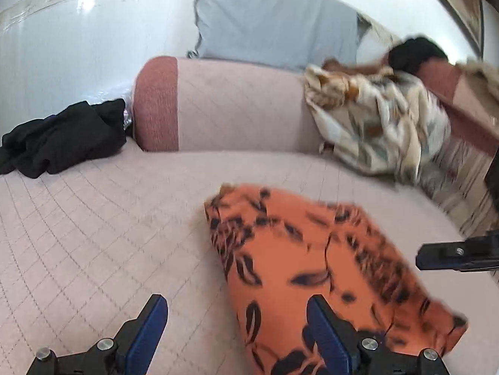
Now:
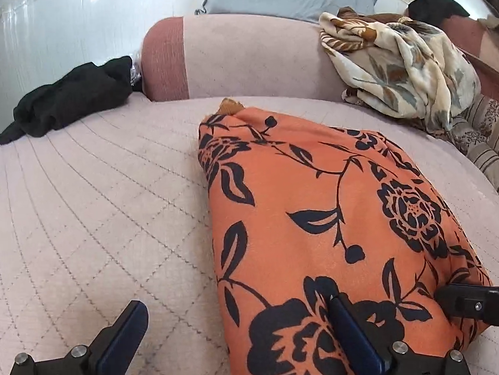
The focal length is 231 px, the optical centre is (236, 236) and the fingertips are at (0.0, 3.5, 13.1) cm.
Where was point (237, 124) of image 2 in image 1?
[237, 200]
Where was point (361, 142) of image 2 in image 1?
[338, 215]
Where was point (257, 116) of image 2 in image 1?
[252, 188]
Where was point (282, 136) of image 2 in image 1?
[276, 209]
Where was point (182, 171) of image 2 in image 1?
[190, 246]
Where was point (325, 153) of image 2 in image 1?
[312, 229]
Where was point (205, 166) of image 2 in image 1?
[220, 252]
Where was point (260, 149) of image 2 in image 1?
[262, 231]
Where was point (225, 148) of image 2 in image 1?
[235, 236]
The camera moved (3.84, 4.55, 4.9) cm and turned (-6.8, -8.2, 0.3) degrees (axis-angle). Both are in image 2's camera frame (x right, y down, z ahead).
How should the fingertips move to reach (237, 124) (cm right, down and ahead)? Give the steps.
Match in image 1: (237, 200)
Lens distortion: too large to triangulate
Depth by eye ~ 18.8 cm
Right of the camera ~ 0.1 cm
Down from the camera ~ -9.8 cm
From the fingertips = (right, down, depth) - fingertips = (0.1, -9.8, 18.8) - (0.0, 3.5, 13.1) = (0.1, -13.3, 5.7) cm
Between the fingers? no
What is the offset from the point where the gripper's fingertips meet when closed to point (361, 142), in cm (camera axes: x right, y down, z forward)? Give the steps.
Match in image 1: (338, 215)
Lens distortion: too large to triangulate
Depth by eye ~ 18.4 cm
Right of the camera ~ 12.0 cm
Down from the camera ~ -9.0 cm
From the fingertips = (right, down, depth) - fingertips = (12.0, -9.0, 18.4) - (0.0, 3.5, 13.1) = (12.0, -12.5, 5.3) cm
Between the fingers? no
